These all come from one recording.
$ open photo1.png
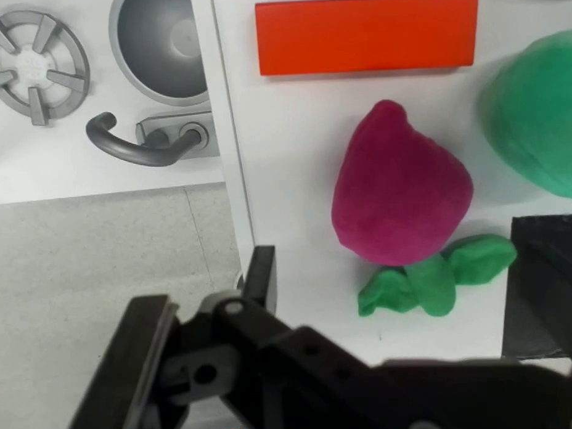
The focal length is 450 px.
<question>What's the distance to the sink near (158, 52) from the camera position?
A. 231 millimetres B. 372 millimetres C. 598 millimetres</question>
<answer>C.</answer>
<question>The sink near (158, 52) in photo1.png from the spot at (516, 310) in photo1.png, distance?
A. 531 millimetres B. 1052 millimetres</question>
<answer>A.</answer>
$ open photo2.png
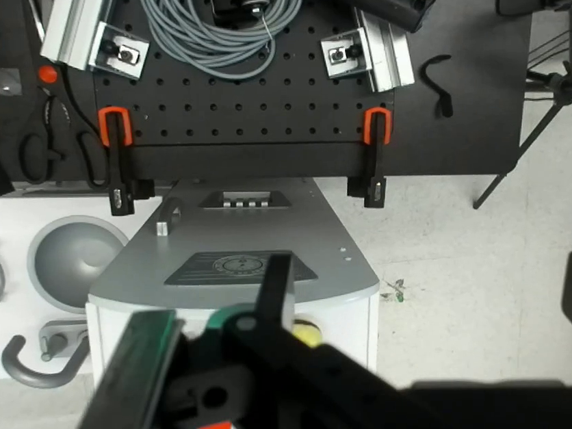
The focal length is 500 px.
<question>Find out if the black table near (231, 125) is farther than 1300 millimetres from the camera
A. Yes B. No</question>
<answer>B.</answer>
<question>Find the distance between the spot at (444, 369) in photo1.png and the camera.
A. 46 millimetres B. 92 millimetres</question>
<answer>B.</answer>
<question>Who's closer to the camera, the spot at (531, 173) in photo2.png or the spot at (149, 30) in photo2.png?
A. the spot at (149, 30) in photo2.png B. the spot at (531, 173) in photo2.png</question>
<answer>A.</answer>
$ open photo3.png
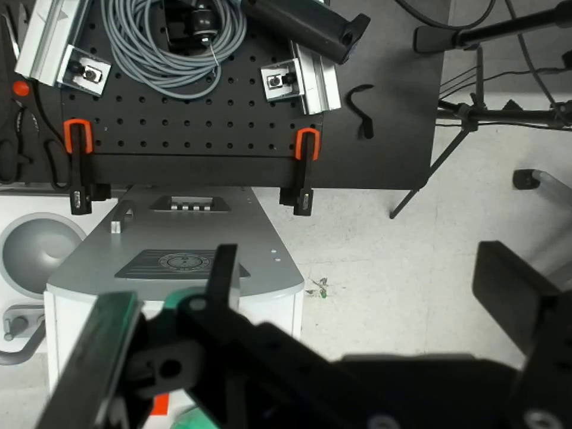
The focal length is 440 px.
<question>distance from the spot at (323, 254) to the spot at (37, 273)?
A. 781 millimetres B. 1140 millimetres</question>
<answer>A.</answer>
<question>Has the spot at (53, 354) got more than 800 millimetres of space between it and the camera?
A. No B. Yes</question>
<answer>A.</answer>
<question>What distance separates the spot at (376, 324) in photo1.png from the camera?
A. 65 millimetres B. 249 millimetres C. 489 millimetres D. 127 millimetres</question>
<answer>B.</answer>
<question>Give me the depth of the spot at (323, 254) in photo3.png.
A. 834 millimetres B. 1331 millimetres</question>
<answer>B.</answer>
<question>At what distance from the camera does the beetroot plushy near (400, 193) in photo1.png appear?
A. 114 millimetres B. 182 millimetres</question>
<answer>B.</answer>
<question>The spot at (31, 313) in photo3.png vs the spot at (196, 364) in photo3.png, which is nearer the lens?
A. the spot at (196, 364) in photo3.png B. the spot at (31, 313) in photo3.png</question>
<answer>A.</answer>
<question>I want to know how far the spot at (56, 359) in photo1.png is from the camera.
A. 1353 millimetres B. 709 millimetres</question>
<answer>A.</answer>
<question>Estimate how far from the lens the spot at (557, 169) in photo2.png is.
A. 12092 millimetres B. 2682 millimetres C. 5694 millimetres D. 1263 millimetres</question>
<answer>D.</answer>
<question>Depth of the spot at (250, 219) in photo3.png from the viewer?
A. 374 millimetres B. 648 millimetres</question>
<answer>B.</answer>
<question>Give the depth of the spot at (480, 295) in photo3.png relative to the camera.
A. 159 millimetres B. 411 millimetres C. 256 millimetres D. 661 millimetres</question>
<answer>A.</answer>
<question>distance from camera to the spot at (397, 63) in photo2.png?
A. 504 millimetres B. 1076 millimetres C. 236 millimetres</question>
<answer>A.</answer>
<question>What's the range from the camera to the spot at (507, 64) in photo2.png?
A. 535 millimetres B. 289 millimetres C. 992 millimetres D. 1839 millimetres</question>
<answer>A.</answer>
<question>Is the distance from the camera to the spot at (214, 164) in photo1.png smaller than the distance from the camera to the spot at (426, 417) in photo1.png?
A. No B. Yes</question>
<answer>A.</answer>
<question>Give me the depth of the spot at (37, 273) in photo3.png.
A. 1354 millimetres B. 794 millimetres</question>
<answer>B.</answer>
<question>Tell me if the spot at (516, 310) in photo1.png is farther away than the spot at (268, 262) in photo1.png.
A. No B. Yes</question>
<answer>B.</answer>
